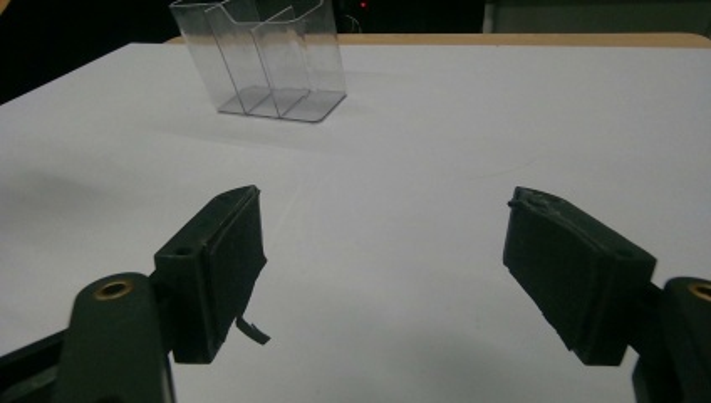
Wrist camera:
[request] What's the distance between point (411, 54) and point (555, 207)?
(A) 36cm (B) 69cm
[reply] A
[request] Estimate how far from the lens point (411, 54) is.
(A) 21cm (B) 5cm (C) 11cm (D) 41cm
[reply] D
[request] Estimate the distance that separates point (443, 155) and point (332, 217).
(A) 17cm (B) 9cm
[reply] B
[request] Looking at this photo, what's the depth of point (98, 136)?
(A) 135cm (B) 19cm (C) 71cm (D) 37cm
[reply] D
